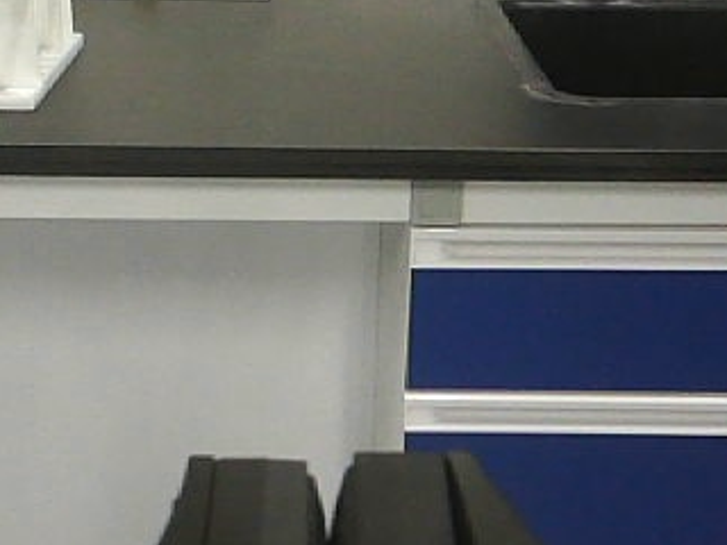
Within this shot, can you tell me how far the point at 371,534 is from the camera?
0.329 ft

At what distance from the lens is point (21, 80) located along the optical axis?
2.943 ft

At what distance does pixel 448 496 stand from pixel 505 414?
82.4 centimetres

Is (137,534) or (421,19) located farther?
(137,534)

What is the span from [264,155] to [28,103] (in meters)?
0.211

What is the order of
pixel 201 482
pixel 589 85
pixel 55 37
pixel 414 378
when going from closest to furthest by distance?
pixel 201 482
pixel 414 378
pixel 55 37
pixel 589 85

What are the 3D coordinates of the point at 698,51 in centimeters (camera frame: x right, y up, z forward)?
(38.8, 25.8, 131.7)

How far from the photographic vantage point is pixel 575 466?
0.940 m

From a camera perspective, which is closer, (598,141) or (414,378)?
(598,141)

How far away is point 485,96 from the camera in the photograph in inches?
36.63

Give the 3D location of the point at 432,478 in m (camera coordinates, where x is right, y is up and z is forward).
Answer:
(0.007, -0.020, 0.110)

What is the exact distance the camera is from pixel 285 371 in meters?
1.318

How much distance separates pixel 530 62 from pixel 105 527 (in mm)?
787

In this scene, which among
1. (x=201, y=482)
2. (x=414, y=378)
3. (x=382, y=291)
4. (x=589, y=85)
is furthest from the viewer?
(x=589, y=85)

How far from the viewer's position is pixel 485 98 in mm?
924

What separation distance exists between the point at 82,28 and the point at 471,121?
47.9cm

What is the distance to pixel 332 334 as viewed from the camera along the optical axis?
1.300 meters

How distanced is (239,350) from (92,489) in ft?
0.872

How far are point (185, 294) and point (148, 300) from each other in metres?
0.042

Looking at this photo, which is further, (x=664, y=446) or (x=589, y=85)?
(x=589, y=85)

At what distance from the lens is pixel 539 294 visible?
0.878m

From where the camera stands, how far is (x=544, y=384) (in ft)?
2.985

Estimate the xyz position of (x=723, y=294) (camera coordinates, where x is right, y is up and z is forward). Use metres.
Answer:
(0.277, -0.016, 0.882)
